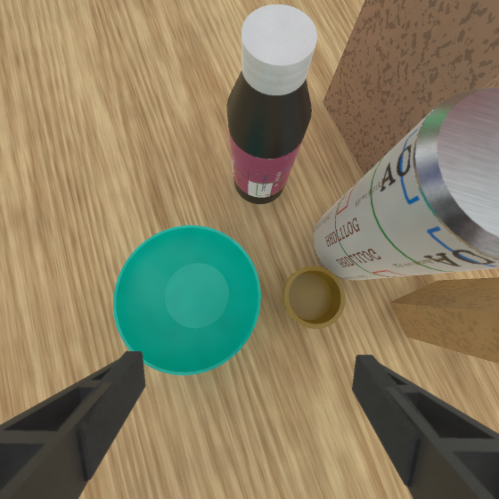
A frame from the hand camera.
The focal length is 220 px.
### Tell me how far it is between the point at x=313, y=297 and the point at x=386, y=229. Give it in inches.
approx. 4 inches

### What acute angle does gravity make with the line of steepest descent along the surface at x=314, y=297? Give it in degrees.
approx. 90°

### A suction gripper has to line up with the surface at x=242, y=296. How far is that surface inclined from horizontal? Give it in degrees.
approx. 47°

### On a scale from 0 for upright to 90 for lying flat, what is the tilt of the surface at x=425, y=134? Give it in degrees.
approx. 45°

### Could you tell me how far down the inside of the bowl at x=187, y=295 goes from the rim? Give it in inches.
approx. 1 inch

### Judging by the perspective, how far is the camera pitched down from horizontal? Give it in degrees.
approx. 79°

